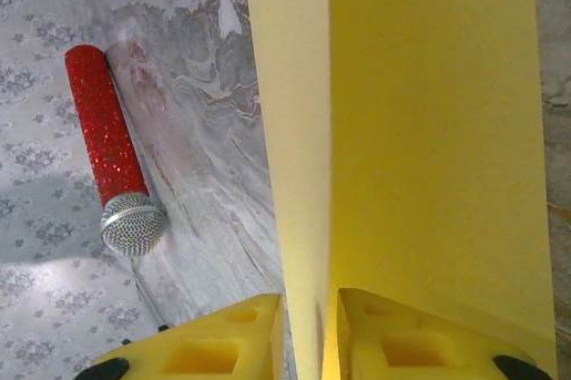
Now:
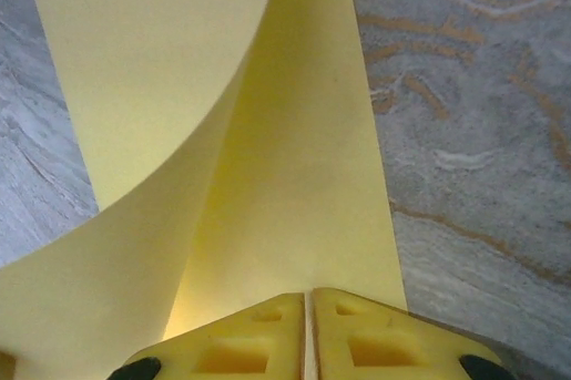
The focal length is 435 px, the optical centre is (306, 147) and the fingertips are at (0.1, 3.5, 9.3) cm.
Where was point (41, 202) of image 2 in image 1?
[251, 283]
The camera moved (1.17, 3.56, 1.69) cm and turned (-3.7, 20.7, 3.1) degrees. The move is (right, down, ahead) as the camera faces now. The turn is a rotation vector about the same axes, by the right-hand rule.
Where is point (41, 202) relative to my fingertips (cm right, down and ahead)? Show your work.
In image 1: (251, 283)
Lens distortion: small
With the camera's turn undone = (251, 283) rotated by (3.7, -20.7, -3.1) degrees = (87, 274)
Parallax in y = 274 - 202 = 72 px
Pixels from centre = 274 - 147 = 127 px
Depth = (focal length · move down - pixels from centre · move ahead) / parallax = (435 · 3.56 - 127 · 1.69) / 72 = (1548.6 - 214.63) / 72 = 1333.97 / 72 = 18.5 cm
Right of the camera ≈ -11.4 cm
Down from the camera ≈ 2.4 cm
Offset = (right, down, depth) - fingertips = (-11.4, 2.4, 18.5) - (0.1, 3.5, 9.3) = (-11.5, -1.1, 9.2) cm
Is that point where the fingertips would close? no
